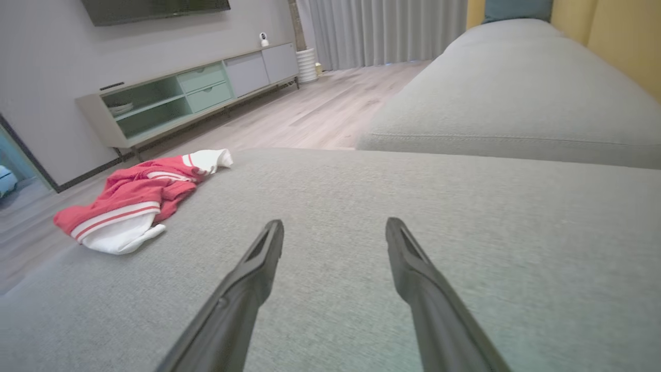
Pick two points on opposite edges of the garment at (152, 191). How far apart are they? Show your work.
Physical size ≈ 22.7 cm
Opposite edges: (80, 243), (212, 149)
Size in pixels = √((212 − 80)² + (243 − 149)²) = 162 px
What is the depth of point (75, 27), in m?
1.548
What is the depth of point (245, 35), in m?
2.652
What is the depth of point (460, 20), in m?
2.756
